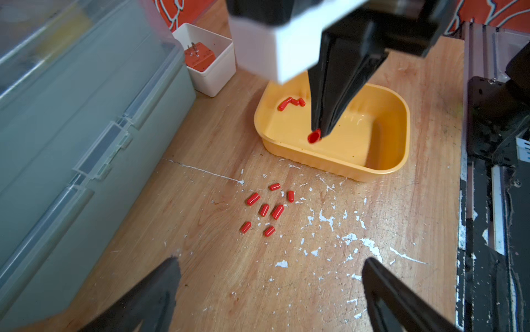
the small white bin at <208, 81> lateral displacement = left by 5 inches
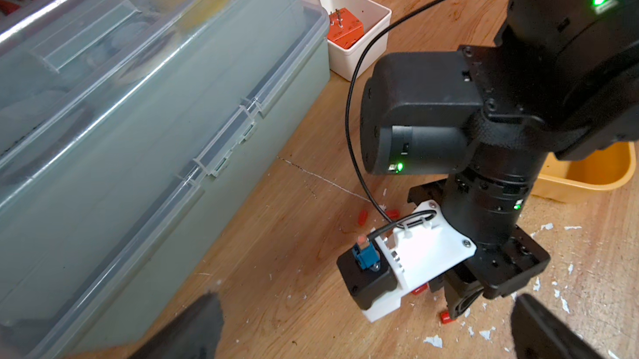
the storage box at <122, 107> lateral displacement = left by 7 inches
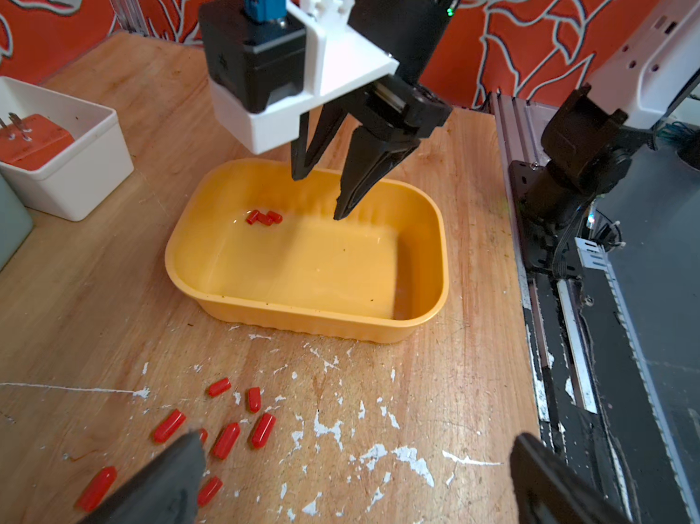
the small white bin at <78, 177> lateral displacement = left by 11 inches
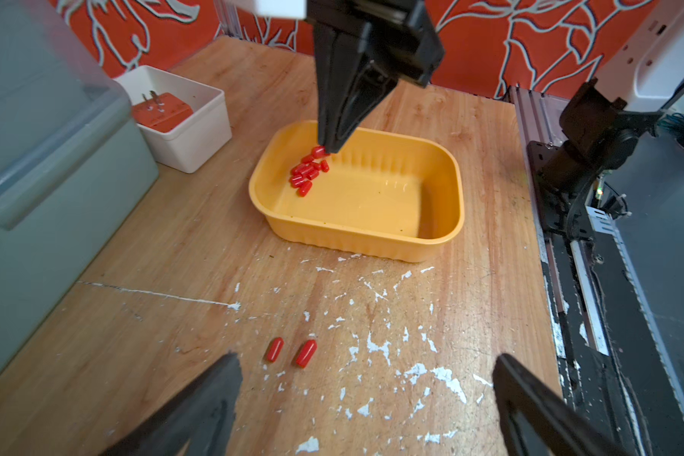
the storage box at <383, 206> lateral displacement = right by 1 inch
